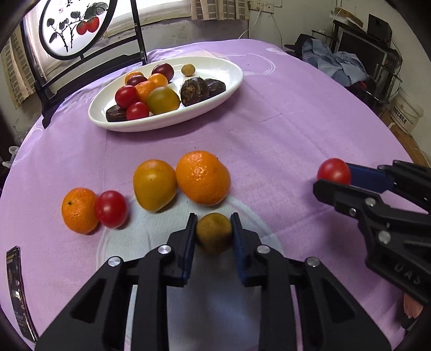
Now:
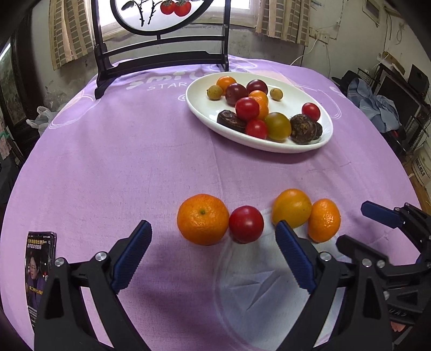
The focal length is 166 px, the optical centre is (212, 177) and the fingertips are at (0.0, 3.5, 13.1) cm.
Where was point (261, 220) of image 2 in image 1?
[122, 203]
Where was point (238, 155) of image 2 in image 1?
[127, 143]
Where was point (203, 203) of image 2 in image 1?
[71, 195]
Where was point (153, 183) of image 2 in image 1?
[64, 189]
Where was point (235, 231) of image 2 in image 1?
[98, 217]
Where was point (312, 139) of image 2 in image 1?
[202, 100]
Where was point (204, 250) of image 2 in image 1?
[90, 239]
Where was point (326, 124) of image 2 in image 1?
[235, 79]
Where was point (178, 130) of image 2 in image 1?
[87, 137]
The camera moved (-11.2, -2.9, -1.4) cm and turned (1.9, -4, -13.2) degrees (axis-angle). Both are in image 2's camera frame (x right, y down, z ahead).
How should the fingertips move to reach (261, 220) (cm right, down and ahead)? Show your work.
In image 1: (122, 203)
Lens distortion: too large to triangulate
Estimated depth: about 13.4 cm
Right of the camera: about 4.2 cm
Down from the camera: about 3.6 cm
Offset = (right, down, depth) - fingertips = (4.2, 3.6, 13.4) - (0.0, 3.5, 13.1) = (4.2, 0.1, 0.3) cm
Between the fingers? maybe
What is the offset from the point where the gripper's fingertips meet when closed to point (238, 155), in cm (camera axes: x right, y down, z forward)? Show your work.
In image 1: (127, 143)
Lens distortion: too large to triangulate
Estimated depth: about 20.3 cm
Right of the camera = (x - centre x) * depth / focal length = (238 - 212) * 20.3 / 166 = 3.2 cm
Down from the camera = (y - centre y) * depth / focal length = (155 - 177) * 20.3 / 166 = -2.7 cm
Offset = (right, down, depth) - fingertips = (3.2, -2.7, 20.3) - (0.0, 3.5, 13.1) = (3.2, -6.2, 7.2) cm
Between the fingers? no
